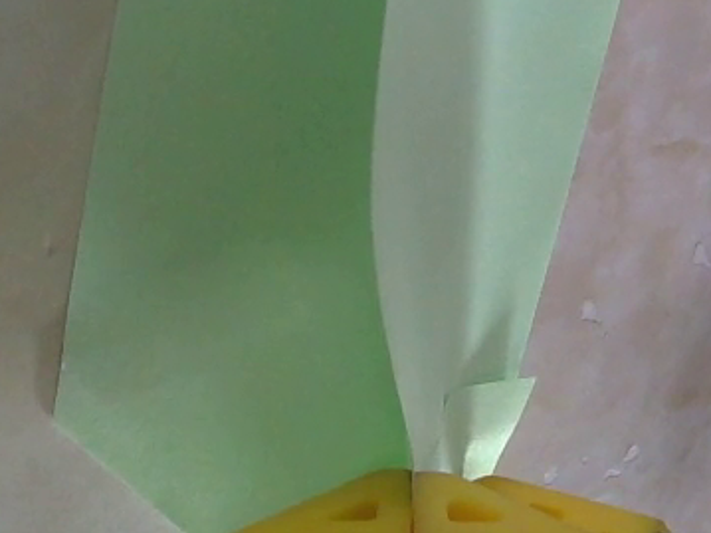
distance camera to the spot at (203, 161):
4.1 in
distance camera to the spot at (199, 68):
3.9 in
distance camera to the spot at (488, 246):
6.0 in
